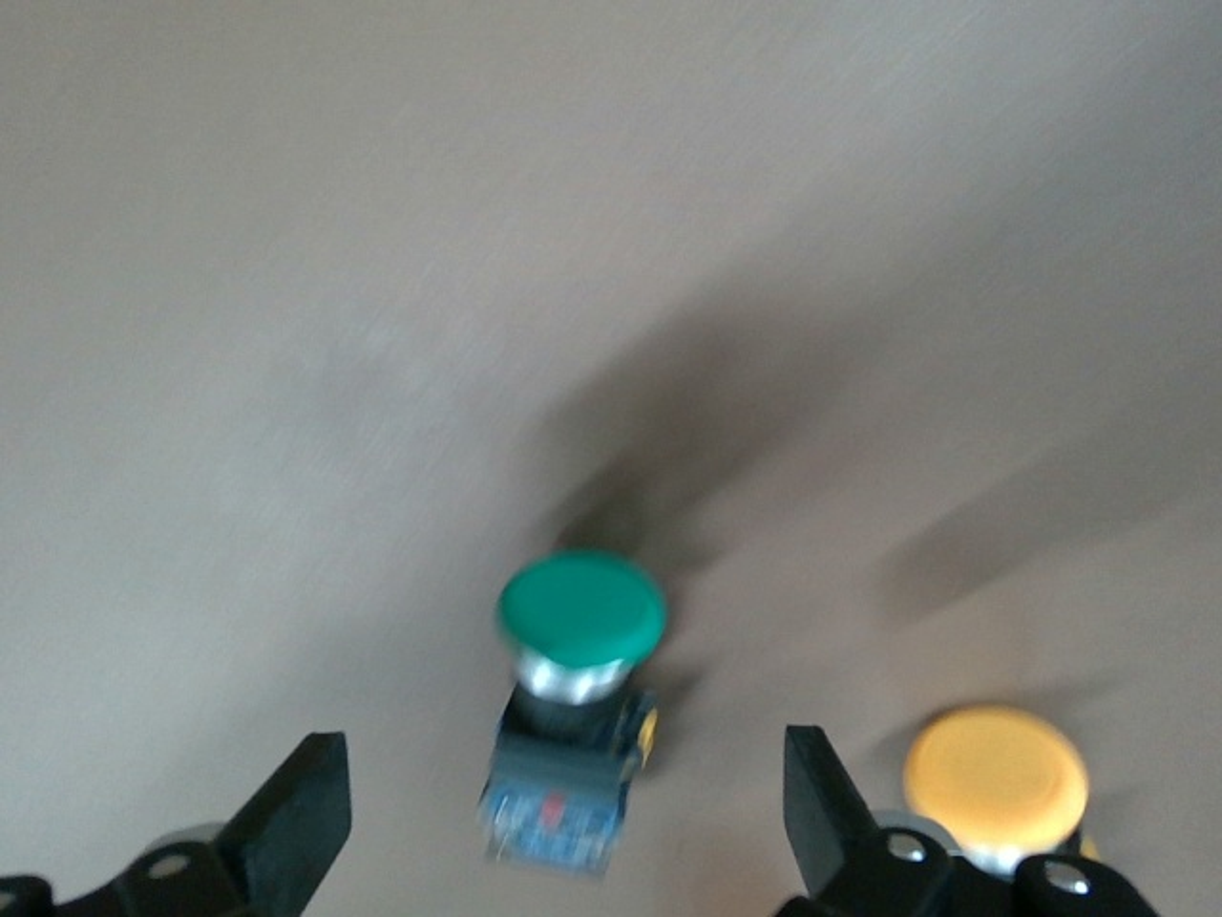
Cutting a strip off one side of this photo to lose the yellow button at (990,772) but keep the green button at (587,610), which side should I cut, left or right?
right
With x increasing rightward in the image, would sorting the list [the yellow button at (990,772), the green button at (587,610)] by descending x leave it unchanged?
yes
